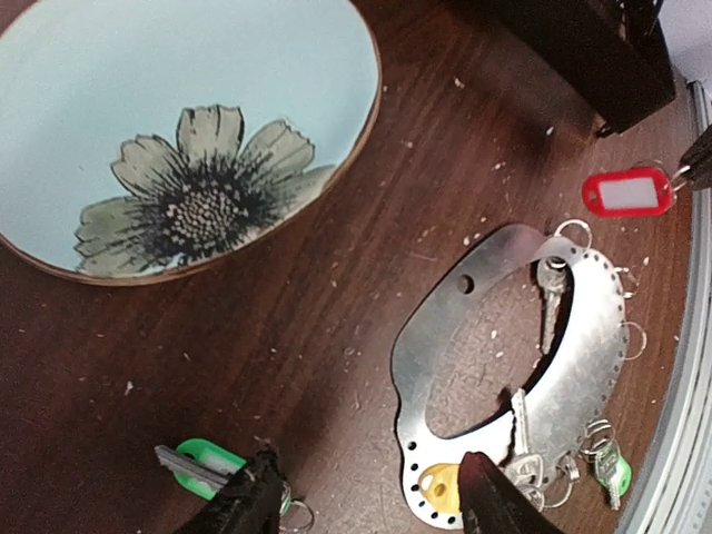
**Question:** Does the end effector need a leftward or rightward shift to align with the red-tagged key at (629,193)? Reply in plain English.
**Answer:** Right.

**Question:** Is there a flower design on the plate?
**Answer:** Yes, there is.

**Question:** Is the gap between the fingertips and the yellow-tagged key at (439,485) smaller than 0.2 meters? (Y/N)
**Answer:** Y

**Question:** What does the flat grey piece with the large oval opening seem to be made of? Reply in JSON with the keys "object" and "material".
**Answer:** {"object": "flat grey piece with a large oval opening", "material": "metal"}

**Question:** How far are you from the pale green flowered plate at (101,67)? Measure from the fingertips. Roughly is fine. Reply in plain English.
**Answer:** Something like 0.20 meters.

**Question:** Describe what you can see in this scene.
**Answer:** A pale plate with a large flower on it sits on a dark brown wood-look surface, beside a flat grey board with a big oval opening and small holes along its edge. Several keys and coloured tags on rings are scattered around, and dark gripper fingers show at the bottom of the view. Another dark mechanical part reaches in from the upper right, next to a red tag.

